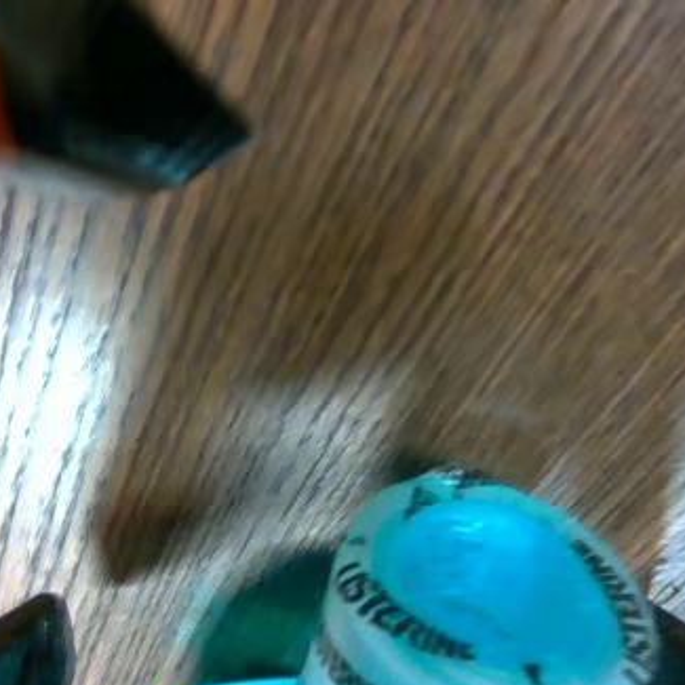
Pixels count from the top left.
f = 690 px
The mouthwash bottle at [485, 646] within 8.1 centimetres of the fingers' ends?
yes
